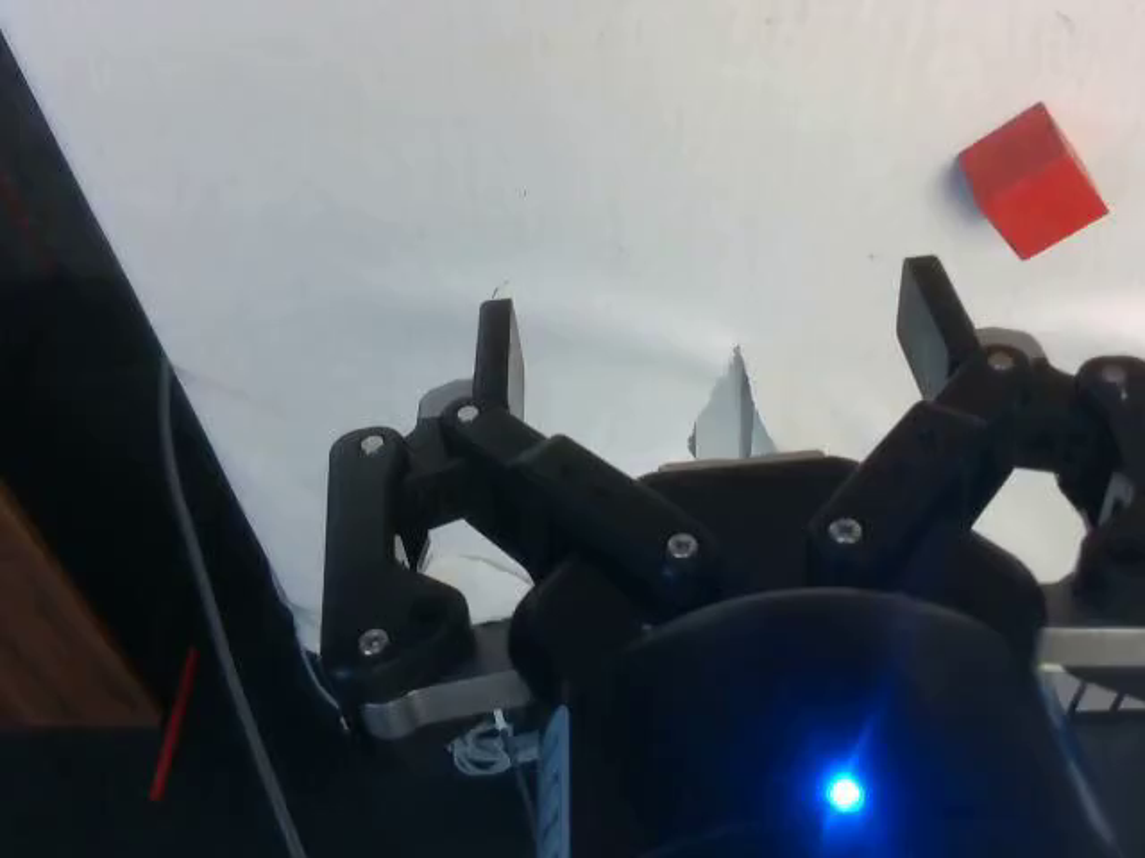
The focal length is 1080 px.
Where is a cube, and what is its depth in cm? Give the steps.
Pixel: (1031, 186)
Edge pixels: (996, 131), (1063, 236)
Size in pixels = sqrt((1063 - 996)^2 + (236 - 131)^2) = 125 px
Actual size ≈ 6.6 cm
Distance from the camera = focal length * actual size / size in pixels = 1080 * 6.6 / 125 = 57.0 cm
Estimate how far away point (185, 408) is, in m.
0.845
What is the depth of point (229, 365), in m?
0.724
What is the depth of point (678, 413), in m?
0.751
